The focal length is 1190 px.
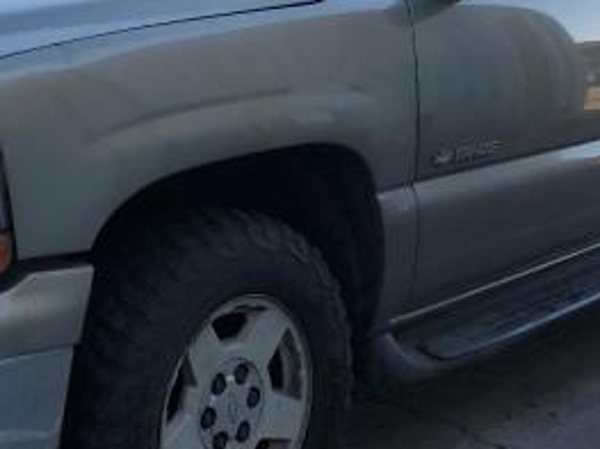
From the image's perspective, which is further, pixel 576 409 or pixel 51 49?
pixel 576 409

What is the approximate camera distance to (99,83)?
2.23 m

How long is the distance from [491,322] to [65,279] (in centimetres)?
163

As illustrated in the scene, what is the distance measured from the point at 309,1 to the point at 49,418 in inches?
43.8

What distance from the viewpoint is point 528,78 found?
3.34 m

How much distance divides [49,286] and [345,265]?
1.03m

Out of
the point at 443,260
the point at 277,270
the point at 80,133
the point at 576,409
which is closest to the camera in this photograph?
the point at 80,133

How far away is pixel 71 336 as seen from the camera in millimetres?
2230

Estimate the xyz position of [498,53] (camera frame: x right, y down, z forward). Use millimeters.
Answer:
(520, -454, 3233)

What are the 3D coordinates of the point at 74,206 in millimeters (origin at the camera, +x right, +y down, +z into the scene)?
(-420, -33, 2195)

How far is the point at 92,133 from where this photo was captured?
221 centimetres

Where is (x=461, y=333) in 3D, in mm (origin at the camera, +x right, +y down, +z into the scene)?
(439, 299, 3385)

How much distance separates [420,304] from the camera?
3.22m

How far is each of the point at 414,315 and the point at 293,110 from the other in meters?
0.83

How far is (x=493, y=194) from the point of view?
10.8 feet

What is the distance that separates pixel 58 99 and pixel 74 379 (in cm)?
56

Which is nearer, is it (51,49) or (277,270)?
(51,49)

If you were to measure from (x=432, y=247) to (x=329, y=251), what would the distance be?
0.29 meters

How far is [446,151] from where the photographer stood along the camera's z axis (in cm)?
310

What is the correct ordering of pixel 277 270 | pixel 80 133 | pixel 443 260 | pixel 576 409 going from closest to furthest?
pixel 80 133, pixel 277 270, pixel 443 260, pixel 576 409

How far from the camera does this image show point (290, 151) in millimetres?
2756

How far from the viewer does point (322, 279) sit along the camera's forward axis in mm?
2780

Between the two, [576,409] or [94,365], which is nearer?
[94,365]
